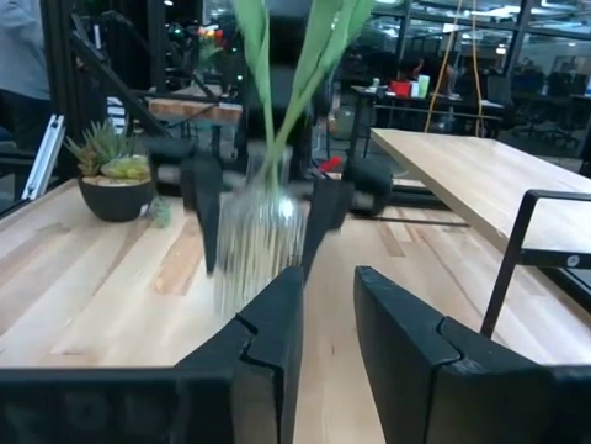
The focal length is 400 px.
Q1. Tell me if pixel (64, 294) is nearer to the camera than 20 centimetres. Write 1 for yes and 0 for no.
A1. 0

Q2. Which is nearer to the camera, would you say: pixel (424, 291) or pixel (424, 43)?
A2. Pixel (424, 291).

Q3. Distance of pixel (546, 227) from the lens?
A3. 26.5 centimetres.

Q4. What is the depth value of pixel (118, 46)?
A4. 218.2 centimetres.

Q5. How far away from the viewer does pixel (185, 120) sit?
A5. 159.1 centimetres.

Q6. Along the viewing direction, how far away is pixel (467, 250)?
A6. 57.2 centimetres.

